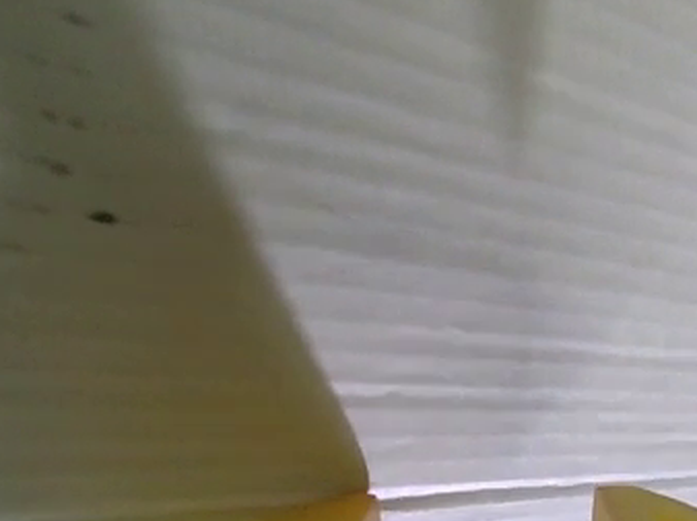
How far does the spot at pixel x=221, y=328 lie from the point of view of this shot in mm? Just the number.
84
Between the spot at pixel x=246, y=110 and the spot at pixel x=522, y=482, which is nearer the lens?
spot at pixel x=246, y=110
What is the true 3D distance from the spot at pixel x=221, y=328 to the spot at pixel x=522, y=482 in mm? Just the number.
55
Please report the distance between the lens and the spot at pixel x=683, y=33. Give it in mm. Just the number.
93
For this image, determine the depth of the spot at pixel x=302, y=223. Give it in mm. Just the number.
83
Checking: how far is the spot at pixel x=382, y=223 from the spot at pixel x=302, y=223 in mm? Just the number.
9
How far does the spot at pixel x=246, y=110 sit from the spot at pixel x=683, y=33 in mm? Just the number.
55
